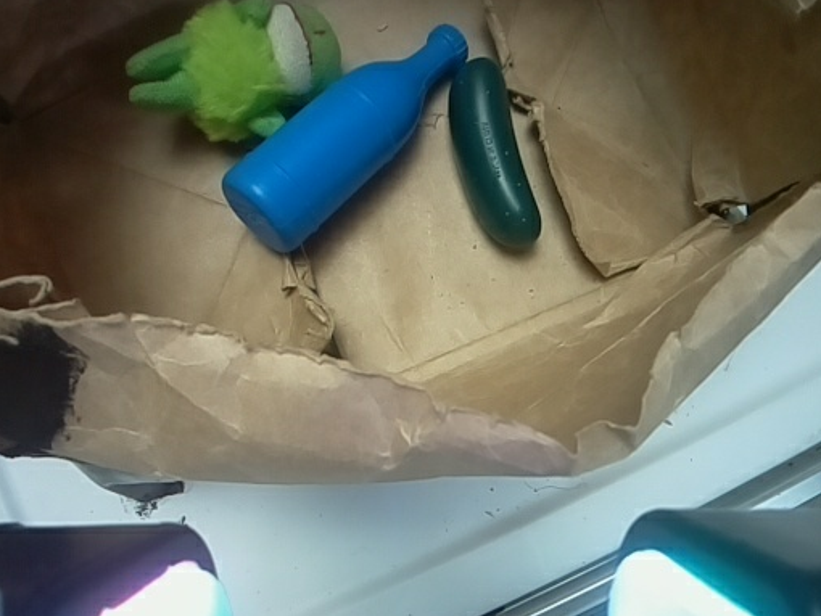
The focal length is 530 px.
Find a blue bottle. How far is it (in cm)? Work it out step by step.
Location: (337, 140)
Opposite edges: (322, 93), (386, 165)
Span in pixels = sqrt((386 - 322)^2 + (165 - 93)^2) = 96 px
Real span: about 3.3 cm
Distance from the camera = focal length * real span / span in pixels = 530 * 3.3 / 96 = 18.2 cm
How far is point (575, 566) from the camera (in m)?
0.202
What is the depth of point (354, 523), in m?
0.201
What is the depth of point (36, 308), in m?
0.077
